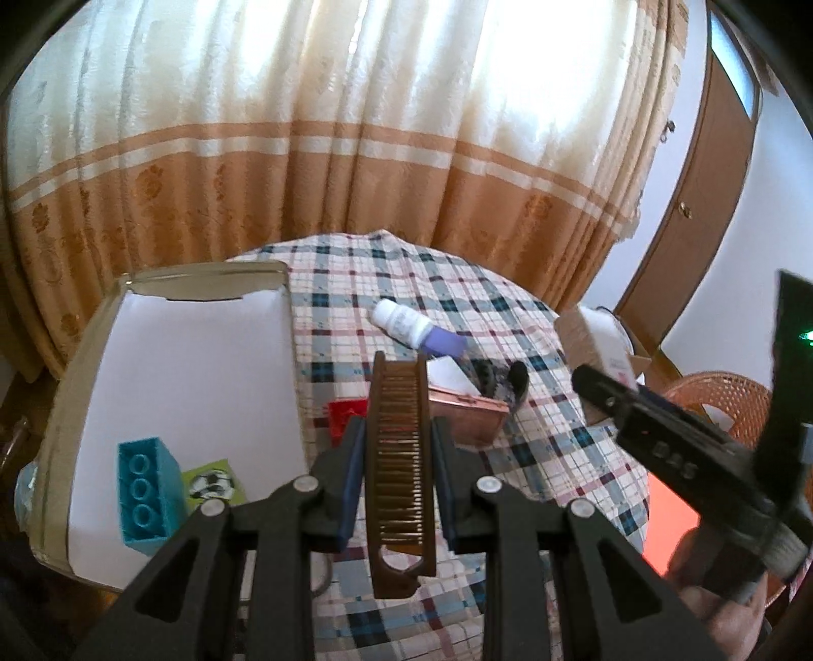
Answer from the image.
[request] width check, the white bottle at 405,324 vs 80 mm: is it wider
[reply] no
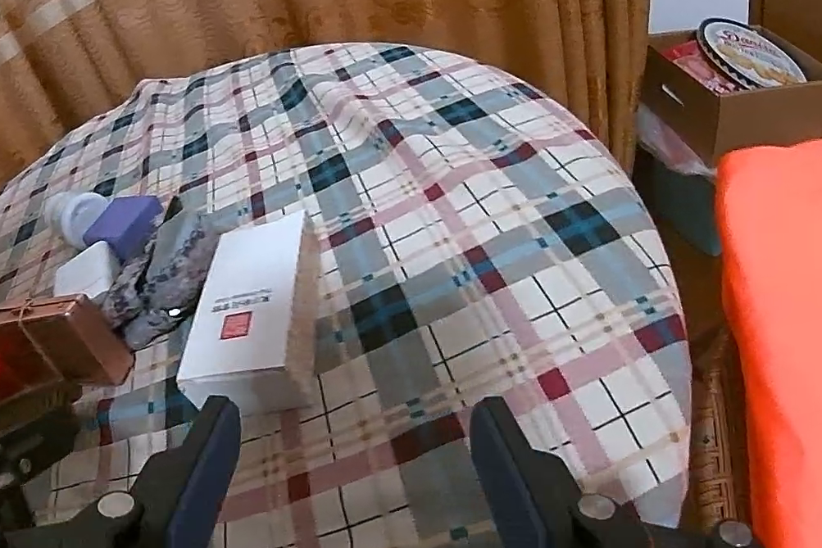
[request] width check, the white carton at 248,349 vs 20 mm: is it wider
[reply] yes
